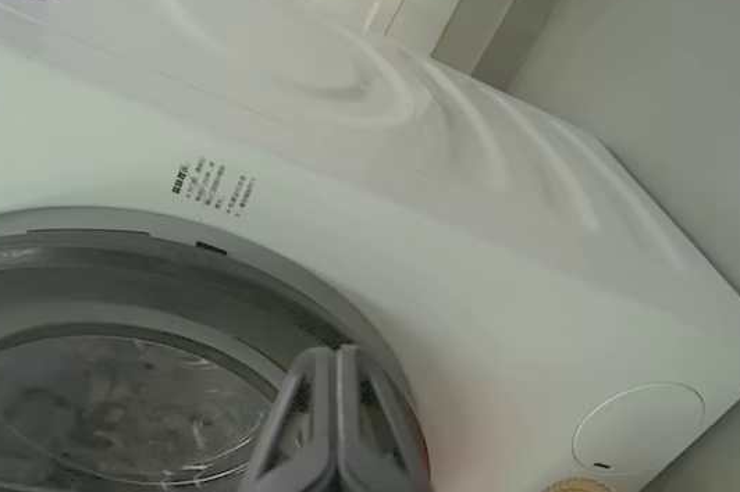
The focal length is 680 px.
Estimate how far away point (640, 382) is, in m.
0.50
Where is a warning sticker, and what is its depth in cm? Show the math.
Position in the image: (207, 179)
Opposite edges: (178, 170), (248, 201)
Size in pixels = sqrt((248 - 178)^2 + (201 - 170)^2) = 77 px
Real size: about 4.5 cm
Distance = focal length * real size / size in pixels = 680 * 4.5 / 77 = 39.7 cm
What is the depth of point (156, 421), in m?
0.57
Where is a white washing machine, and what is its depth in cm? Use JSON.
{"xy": [34, 179], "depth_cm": 40.7}
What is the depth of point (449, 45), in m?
1.19
